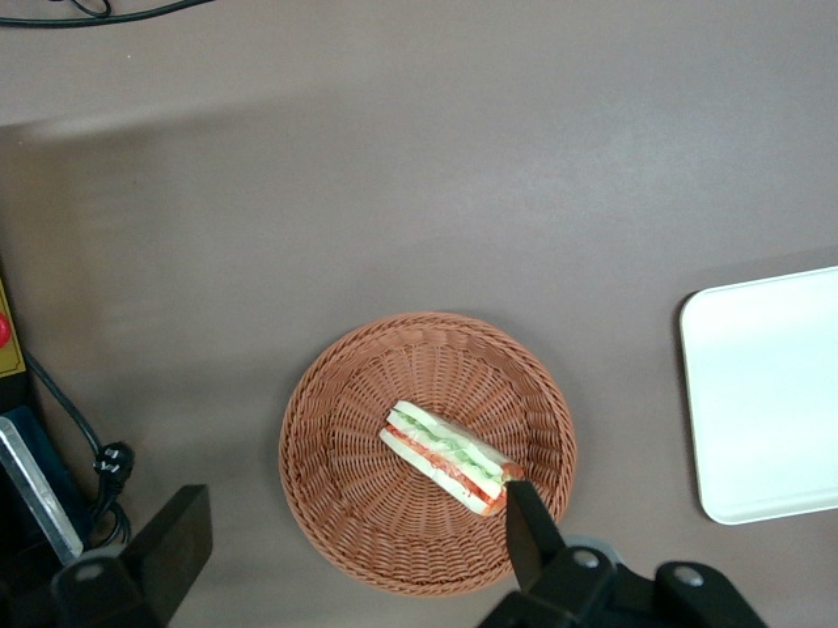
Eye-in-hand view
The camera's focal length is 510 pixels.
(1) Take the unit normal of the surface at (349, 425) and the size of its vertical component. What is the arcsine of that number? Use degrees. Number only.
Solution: 89
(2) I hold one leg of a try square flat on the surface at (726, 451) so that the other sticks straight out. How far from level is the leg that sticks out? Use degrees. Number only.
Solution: 89
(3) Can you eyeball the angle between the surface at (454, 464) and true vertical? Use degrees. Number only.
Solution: 43
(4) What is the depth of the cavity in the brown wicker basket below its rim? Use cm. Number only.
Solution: 4.2
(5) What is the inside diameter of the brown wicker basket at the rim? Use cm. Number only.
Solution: 27.2
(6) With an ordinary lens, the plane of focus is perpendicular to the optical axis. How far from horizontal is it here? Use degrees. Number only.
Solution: 5
